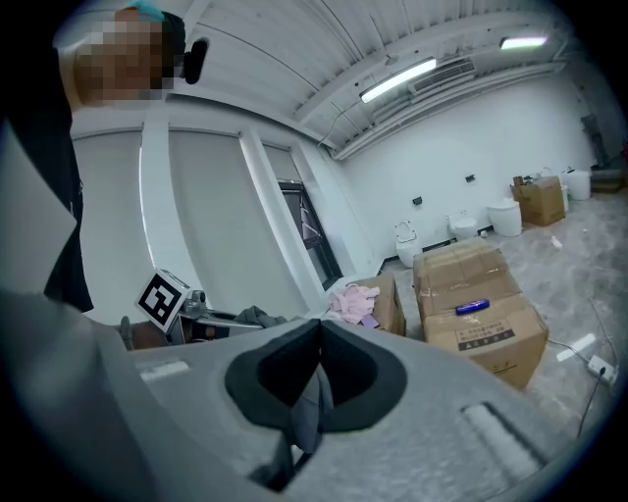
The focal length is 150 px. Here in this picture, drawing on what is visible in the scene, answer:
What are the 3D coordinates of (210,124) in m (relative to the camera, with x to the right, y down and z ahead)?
(-1.091, -1.249, 1.070)

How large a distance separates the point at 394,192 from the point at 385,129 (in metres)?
1.235

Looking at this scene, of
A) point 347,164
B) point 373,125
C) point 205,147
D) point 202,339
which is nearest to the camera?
point 202,339

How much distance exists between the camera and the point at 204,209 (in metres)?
0.989

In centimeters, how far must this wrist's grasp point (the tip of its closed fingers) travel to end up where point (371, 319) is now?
85.4

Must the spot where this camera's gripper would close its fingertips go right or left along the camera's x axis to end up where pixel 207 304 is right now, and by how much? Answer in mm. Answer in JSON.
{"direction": "left", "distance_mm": 631}

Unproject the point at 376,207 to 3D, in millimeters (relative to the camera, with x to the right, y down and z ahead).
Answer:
(1262, -802, 2958)

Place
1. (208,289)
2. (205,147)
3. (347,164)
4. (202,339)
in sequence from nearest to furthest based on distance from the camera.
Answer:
(202,339)
(208,289)
(205,147)
(347,164)

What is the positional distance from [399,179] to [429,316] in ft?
9.053

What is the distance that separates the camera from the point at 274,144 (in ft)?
6.032

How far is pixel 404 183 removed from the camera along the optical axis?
2560mm

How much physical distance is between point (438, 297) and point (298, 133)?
275.4 cm

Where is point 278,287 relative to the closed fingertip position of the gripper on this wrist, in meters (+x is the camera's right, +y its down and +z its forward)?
(-0.346, 0.339, 1.202)

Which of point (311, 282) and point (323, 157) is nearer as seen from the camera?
point (311, 282)

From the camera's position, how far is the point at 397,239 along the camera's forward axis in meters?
2.670

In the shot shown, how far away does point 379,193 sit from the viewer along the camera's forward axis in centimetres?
286.0

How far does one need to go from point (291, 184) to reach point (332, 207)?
65.5 cm

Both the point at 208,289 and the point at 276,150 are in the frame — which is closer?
the point at 208,289

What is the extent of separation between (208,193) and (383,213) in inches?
117.11

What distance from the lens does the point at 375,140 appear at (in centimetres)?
253.7

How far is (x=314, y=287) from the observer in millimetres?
1390

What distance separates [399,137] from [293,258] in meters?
3.090

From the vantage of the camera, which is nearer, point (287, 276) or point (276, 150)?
point (287, 276)

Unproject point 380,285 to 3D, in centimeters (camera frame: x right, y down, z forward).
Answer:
(53.4, 34.2, 116.5)

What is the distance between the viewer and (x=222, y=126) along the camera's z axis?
1.189 m

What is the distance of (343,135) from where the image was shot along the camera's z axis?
271.4 centimetres

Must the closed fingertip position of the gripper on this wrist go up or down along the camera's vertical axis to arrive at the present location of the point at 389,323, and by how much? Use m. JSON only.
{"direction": "down", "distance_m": 0.375}
